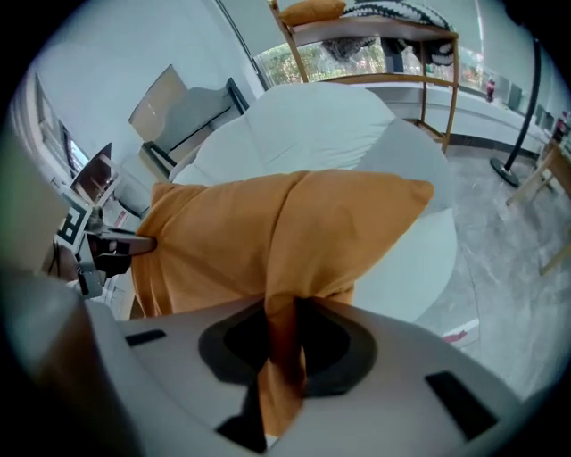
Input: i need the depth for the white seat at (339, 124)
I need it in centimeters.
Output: 31.1 centimetres or so.
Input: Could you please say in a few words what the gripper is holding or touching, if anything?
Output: An orange-brown fabric item
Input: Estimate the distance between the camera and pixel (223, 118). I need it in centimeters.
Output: Its depth is about 65.1 centimetres.
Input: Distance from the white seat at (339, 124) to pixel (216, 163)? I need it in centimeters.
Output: Looks like 41.3 centimetres.
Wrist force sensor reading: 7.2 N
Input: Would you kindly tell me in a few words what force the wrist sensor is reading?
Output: 7.2 N
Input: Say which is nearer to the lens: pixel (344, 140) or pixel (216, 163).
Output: Closer: pixel (344, 140)
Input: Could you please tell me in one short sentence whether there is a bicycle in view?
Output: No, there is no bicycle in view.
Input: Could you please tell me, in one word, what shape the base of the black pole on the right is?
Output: Round
